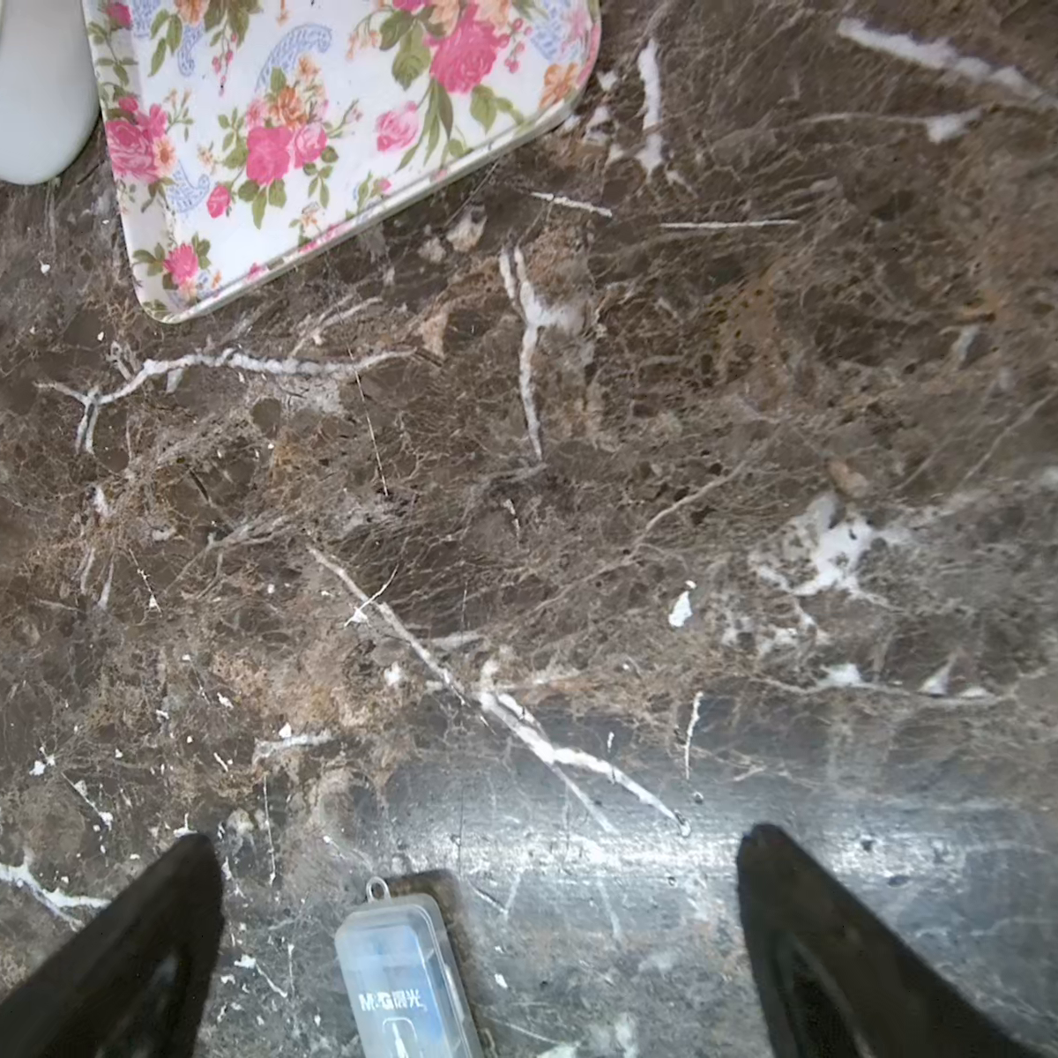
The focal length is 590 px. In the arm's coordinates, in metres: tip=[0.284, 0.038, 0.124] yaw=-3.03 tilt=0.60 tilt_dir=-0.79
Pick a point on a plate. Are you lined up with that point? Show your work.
Plate: pixel (291, 115)
Spot straight below the gripper: (615, 682)
Error right in the picture ≈ -0.132 m
Error up in the picture ≈ 0.205 m
Picture right, in the arm's axes = (cos(yaw), sin(yaw)) = (cos(-3.03), sin(-3.03)) = (-0.994, -0.111)
Picture up, in the arm's axes = (-sin(yaw), cos(yaw)) = (0.111, -0.994)
Move = error right × picture right + error up × picture up = -0.132 × (-0.994, -0.111) + 0.205 × (0.111, -0.994) = (0.154, -0.189) m
Target = tip + move = (0.284, 0.038) + (0.154, -0.189) = (0.438, -0.151) m
Distance to move = √(0.154² + (-0.189)²) = 0.244 m
Lined up (within 0.02 m)? 0.244 ≥ 0.02, so no
